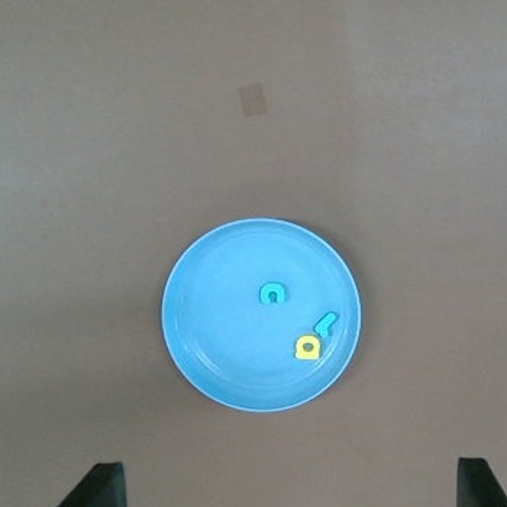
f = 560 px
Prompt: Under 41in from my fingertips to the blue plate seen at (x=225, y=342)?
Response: yes

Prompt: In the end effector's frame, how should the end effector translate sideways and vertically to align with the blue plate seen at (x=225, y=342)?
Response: 3.9in left and 2.3in down

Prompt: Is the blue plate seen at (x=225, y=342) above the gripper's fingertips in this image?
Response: yes

